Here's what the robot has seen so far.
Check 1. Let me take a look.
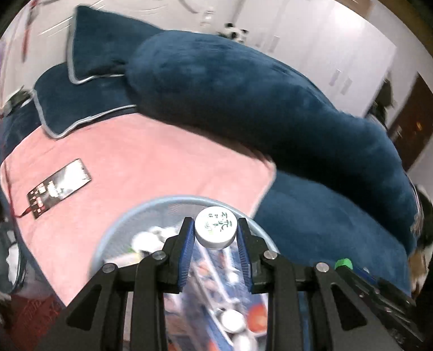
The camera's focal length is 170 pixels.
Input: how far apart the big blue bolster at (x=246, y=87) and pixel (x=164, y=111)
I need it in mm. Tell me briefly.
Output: 251 mm or so.
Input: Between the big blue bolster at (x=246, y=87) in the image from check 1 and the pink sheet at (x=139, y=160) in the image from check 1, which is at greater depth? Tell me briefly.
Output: The big blue bolster is further away.
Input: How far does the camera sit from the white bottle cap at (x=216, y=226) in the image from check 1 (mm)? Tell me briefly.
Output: It's roughly 117 mm from the lens.
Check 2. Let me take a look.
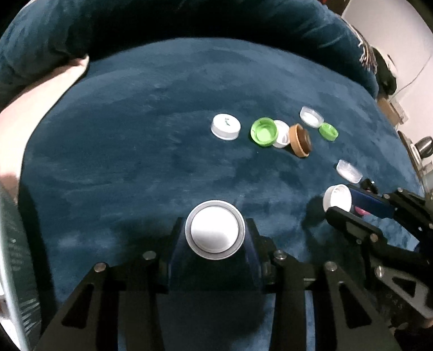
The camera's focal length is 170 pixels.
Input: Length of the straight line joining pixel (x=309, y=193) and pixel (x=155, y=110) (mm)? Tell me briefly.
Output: They're about 200 mm apart.
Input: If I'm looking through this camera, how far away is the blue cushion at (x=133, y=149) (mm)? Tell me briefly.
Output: I'd estimate 158 mm.
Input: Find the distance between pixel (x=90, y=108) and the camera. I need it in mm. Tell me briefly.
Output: Its depth is about 180 mm.
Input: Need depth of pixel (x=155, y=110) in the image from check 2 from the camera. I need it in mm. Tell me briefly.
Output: The depth is 191 mm.
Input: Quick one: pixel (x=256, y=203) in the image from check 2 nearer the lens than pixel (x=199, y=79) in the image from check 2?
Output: Yep.
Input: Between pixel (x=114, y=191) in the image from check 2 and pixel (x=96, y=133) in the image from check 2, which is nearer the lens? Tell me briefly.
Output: The closer one is pixel (x=114, y=191) in the image from check 2.
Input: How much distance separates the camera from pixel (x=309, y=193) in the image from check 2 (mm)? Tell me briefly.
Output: 165 mm, roughly.
